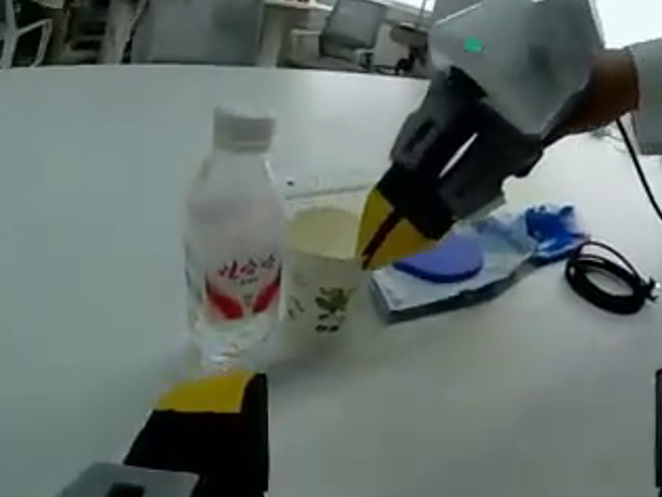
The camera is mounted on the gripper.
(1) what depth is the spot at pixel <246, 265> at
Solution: About 23.5cm
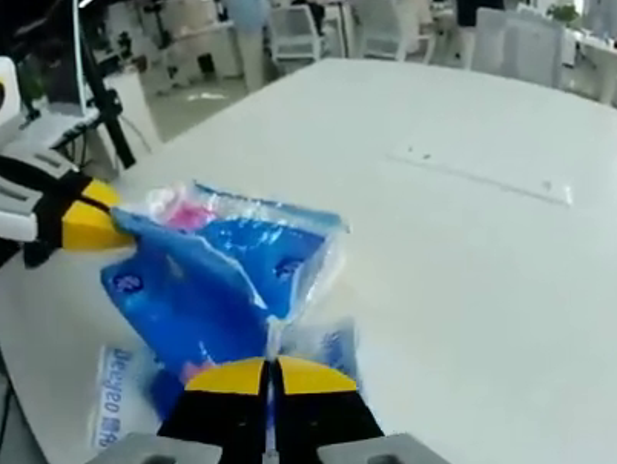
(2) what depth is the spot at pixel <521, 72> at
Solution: About 112.8cm
